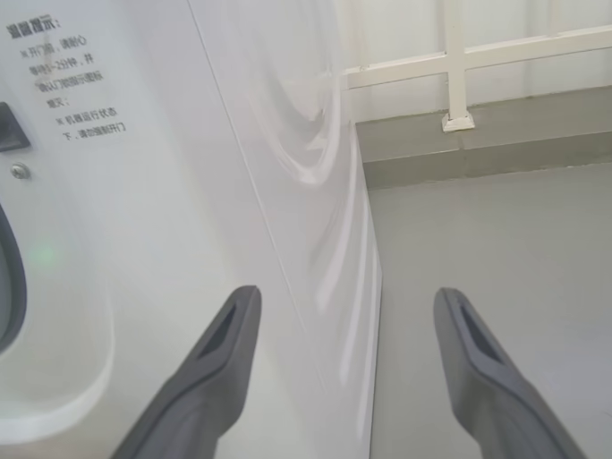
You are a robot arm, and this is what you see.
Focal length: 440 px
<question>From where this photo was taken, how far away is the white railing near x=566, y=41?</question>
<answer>About 99 cm from the camera.</answer>
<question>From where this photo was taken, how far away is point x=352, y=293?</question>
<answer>About 52 cm from the camera.</answer>
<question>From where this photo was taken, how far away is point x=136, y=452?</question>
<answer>About 6 cm from the camera.</answer>
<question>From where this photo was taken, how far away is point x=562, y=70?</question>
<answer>About 109 cm from the camera.</answer>
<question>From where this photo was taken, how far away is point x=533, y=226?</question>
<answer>About 83 cm from the camera.</answer>
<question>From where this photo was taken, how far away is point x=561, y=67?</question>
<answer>About 109 cm from the camera.</answer>
